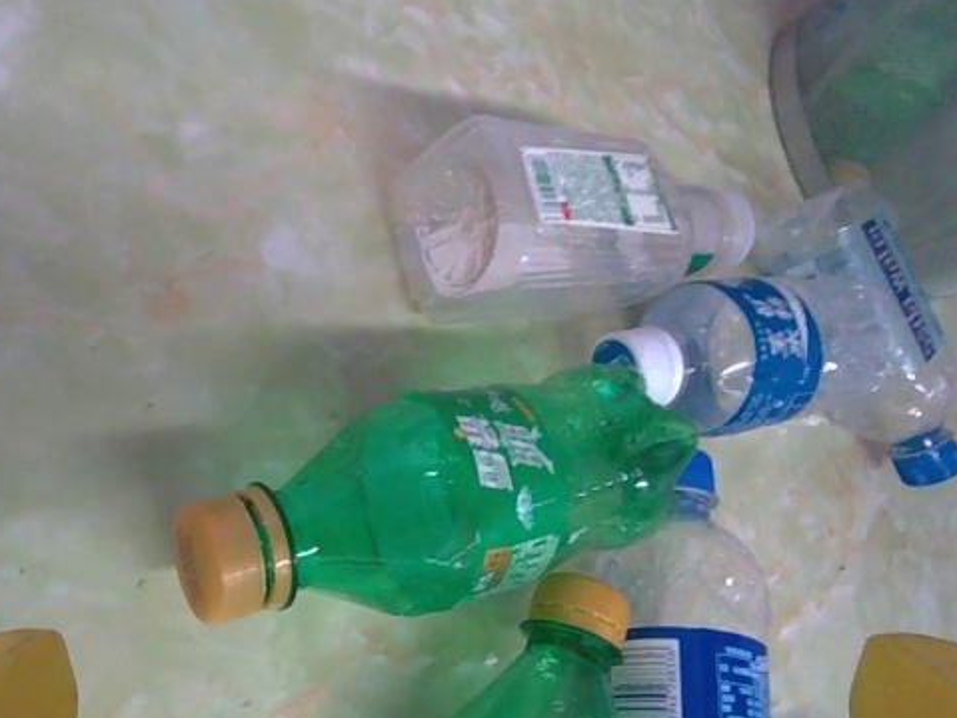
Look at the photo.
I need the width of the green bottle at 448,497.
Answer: About 6 cm.
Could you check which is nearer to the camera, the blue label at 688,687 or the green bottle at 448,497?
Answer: That would be the green bottle.
